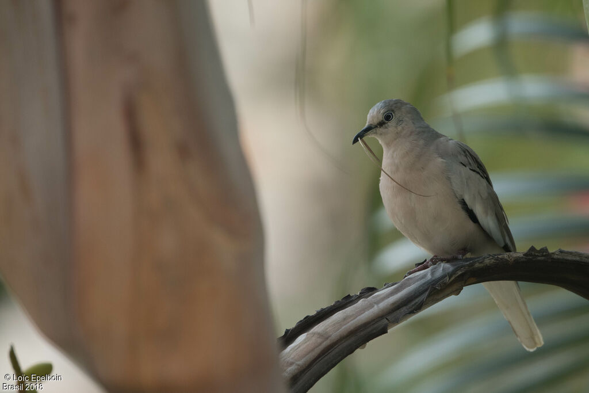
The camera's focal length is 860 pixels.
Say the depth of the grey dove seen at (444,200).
about 48.4 cm
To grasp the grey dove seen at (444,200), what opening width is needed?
about 6.0 cm
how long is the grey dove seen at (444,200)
about 16.7 cm
